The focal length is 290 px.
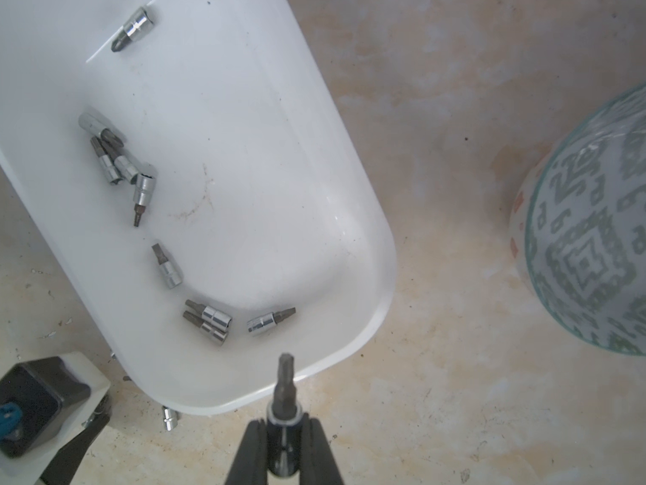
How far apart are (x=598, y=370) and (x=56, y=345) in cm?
42.1

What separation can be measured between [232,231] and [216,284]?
4.1 cm

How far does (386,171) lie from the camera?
0.20 m

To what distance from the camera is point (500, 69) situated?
0.20 m

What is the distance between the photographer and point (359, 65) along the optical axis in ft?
0.64

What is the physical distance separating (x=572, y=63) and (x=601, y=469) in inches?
10.23

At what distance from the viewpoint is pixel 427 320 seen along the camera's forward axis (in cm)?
21.5

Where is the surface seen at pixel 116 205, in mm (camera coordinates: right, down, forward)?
(-156, -26, 197)

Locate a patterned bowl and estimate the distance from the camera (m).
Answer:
(610, 234), 0.199 m

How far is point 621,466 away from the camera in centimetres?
22.9

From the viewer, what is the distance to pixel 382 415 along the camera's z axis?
224 millimetres

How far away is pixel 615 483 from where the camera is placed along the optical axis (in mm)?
231

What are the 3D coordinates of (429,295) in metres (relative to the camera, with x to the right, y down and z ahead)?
(0.073, 0.036, 0.213)

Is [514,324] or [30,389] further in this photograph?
[514,324]

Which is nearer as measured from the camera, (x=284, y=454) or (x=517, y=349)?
(x=284, y=454)

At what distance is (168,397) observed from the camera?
0.501ft

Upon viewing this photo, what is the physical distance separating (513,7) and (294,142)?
14.4cm
